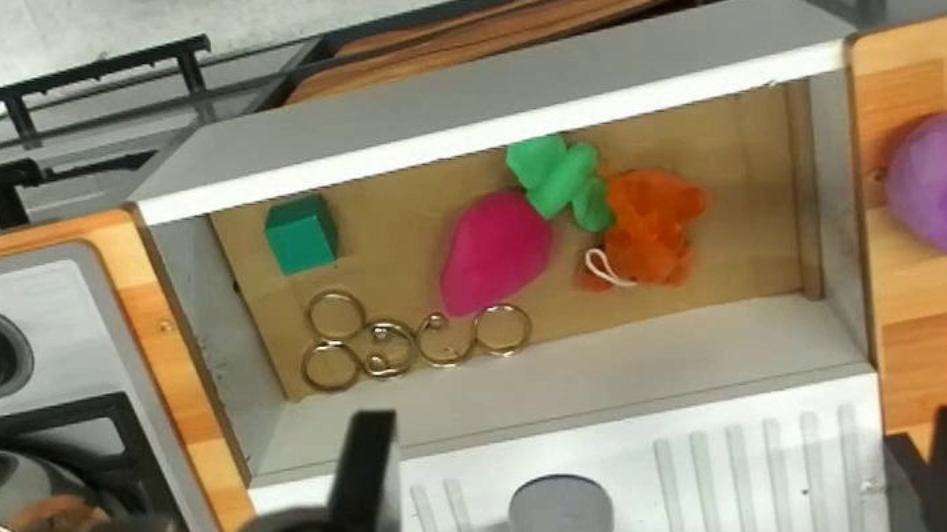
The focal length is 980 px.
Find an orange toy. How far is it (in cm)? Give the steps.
Position in the image: (656, 200)
Edge pixels: (651, 282), (658, 171)
Span in the image = √((658 - 651)² + (282 - 171)²) = 111 px
Physical span ≈ 5.9 cm
Depth = focal length · physical span / span in the image = 980 · 5.9 / 111 = 52.1 cm
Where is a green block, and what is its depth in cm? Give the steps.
Position in the image: (300, 230)
Edge pixels: (268, 245), (333, 225)
Span in the image = √((333 - 268)² + (245 - 225)²) = 68 px
Physical span ≈ 3.7 cm
Depth = focal length · physical span / span in the image = 980 · 3.7 / 68 = 53.3 cm
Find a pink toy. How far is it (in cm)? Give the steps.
Position in the image: (502, 236)
Edge pixels: (440, 290), (538, 214)
Span in the image = √((538 - 440)² + (290 - 214)²) = 124 px
Physical span ≈ 6.8 cm
Depth = focal length · physical span / span in the image = 980 · 6.8 / 124 = 53.7 cm
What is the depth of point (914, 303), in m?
0.458
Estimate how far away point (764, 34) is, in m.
0.464
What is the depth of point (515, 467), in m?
0.519
